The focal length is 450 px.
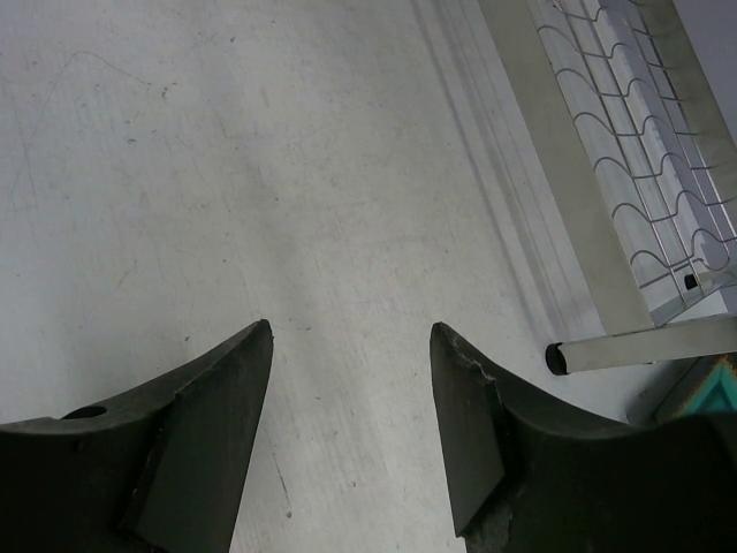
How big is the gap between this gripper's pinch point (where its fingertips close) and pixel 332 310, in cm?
9.0

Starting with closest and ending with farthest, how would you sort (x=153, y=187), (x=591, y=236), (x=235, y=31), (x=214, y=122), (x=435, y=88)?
(x=153, y=187), (x=214, y=122), (x=235, y=31), (x=591, y=236), (x=435, y=88)

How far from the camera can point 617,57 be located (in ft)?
1.340

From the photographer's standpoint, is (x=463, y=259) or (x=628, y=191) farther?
(x=628, y=191)

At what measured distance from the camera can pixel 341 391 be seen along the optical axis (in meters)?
0.229

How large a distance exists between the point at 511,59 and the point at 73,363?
301mm

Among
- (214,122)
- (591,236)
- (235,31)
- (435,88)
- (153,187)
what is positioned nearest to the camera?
(153,187)

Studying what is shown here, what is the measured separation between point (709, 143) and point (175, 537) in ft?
1.820

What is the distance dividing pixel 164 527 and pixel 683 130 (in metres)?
0.541

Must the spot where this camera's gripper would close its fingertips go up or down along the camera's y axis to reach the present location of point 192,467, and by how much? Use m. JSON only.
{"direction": "down", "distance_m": 0.018}

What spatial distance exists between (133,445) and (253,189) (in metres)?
0.186

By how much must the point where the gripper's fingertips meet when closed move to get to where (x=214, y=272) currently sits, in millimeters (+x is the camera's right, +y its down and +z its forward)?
(-66, -22, 62)

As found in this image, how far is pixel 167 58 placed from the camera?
22.8 cm

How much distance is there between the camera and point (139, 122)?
0.211 metres

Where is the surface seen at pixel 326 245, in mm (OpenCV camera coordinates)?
(-23, -21, 248)

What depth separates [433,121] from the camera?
323 millimetres

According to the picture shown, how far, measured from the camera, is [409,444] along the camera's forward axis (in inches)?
9.51

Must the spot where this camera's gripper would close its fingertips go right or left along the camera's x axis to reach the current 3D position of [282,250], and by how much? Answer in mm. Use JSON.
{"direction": "left", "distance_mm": 38}

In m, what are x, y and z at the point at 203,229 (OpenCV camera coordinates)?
(-0.079, -0.025, 0.214)

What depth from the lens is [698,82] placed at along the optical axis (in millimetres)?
447

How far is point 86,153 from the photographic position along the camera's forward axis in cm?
19.5

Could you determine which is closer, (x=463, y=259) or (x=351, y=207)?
(x=351, y=207)

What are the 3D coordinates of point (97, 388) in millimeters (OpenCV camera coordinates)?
(-106, 41, 174)

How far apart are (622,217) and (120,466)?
0.360 metres

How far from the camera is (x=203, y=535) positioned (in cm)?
9.1

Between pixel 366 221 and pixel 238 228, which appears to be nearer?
pixel 238 228

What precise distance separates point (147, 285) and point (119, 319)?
0.061 ft
